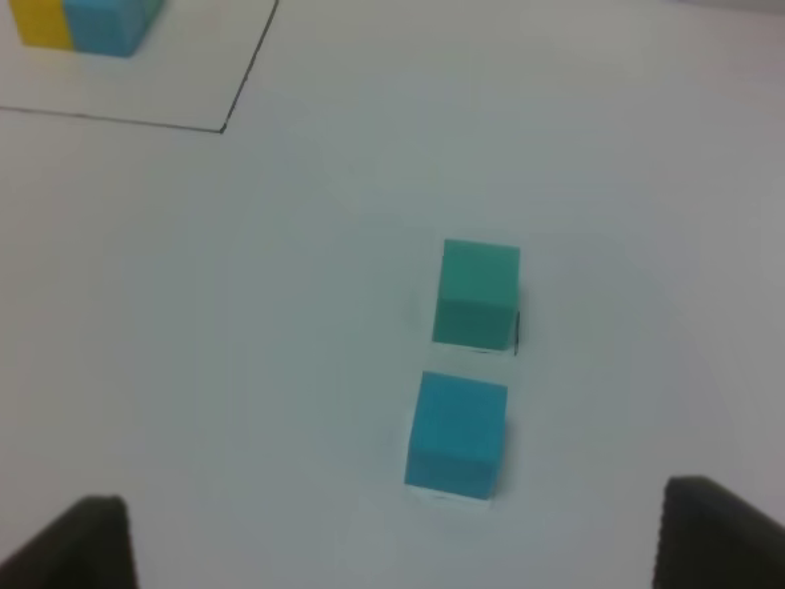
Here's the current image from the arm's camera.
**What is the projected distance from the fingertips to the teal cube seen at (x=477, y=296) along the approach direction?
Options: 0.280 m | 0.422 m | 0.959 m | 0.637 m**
0.280 m

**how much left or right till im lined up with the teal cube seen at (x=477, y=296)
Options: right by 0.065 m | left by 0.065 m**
right by 0.065 m

